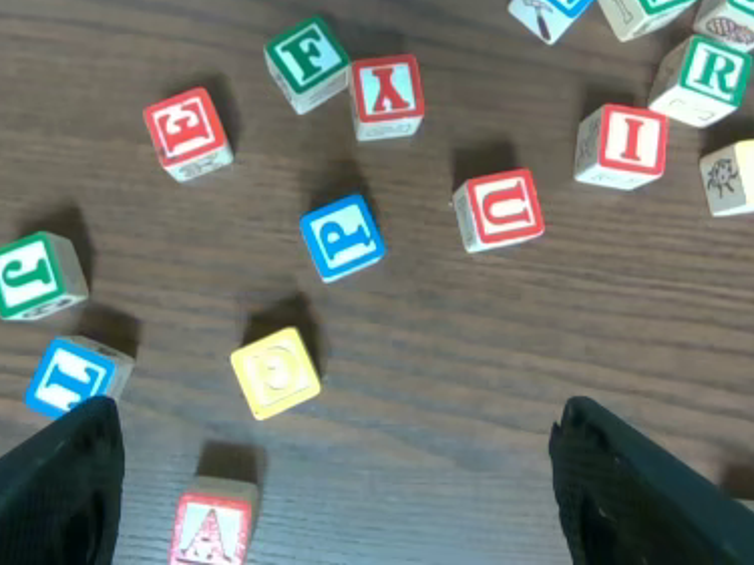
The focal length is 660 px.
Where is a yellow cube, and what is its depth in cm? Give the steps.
Position in the image: (272, 362)
Edge pixels: (241, 388), (309, 358)
Size in the image = √((309 - 241)² + (388 - 358)²) = 74 px
Real size ≈ 3.1 cm
Distance = focal length × real size / size in the image = 660 × 3.1 / 74 = 27.6 cm
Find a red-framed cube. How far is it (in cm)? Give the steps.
Position in the image: (181, 121)
Edge pixels: (173, 98), (202, 173)
Size in the image = √((202 - 173)² + (173 - 98)²) = 80 px
Real size ≈ 3.6 cm
Distance = focal length × real size / size in the image = 660 × 3.6 / 80 = 29.7 cm
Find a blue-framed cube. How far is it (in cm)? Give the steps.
Position in the image: (338, 226)
Edge pixels: (329, 206), (356, 271)
Size in the image = √((356 - 329)² + (271 - 206)²) = 70 px
Real size ≈ 3.0 cm
Distance = focal length × real size / size in the image = 660 × 3.0 / 70 = 28.3 cm
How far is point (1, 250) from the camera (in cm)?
28.1
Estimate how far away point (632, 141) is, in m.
0.294
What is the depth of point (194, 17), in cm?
33.3
